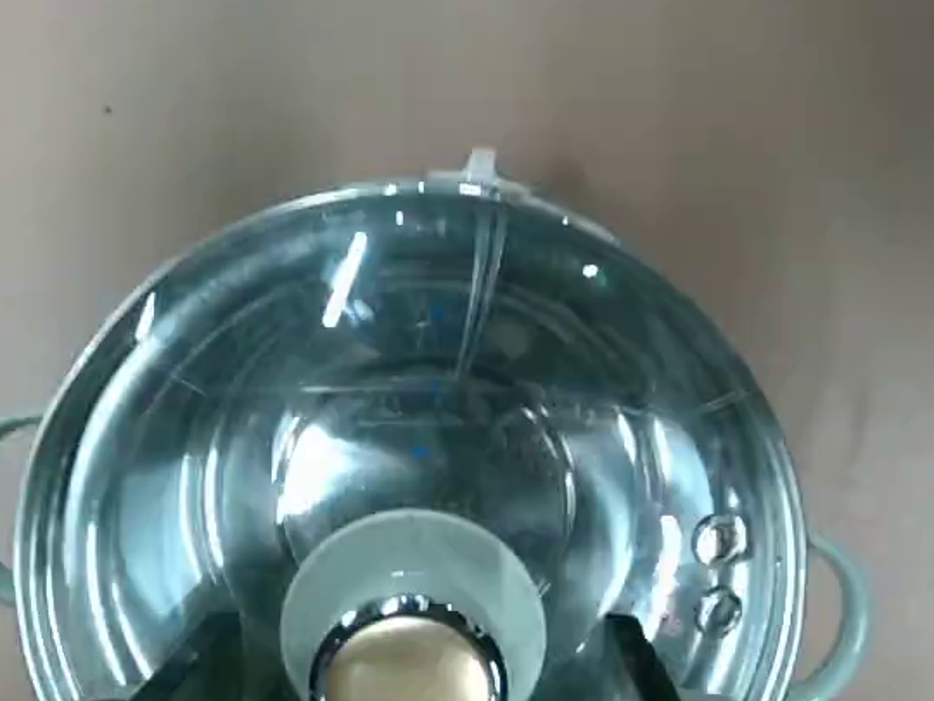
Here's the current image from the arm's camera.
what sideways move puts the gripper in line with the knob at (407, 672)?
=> left by 0.2 cm
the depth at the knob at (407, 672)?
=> 13.2 cm
